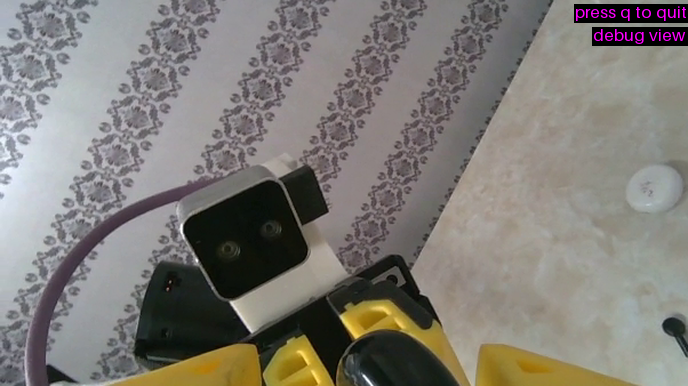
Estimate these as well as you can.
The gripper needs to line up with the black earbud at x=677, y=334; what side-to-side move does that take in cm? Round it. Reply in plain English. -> It comes to 25 cm to the right.
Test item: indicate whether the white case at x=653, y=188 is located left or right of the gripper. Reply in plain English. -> Right for the white case at x=653, y=188.
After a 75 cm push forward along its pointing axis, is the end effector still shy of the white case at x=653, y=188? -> No.
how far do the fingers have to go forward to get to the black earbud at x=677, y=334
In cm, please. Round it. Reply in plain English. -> It's 21 cm.
